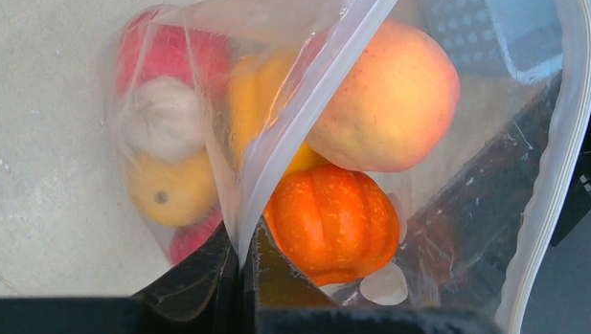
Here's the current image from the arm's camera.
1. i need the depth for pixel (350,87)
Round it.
17 cm.
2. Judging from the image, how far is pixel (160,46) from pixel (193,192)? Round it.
8 cm.
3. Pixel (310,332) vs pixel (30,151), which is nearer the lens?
Pixel (310,332).
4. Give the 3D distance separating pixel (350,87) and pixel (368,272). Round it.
10 cm.
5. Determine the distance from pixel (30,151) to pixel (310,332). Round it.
32 cm.
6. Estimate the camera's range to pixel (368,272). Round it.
21 cm.
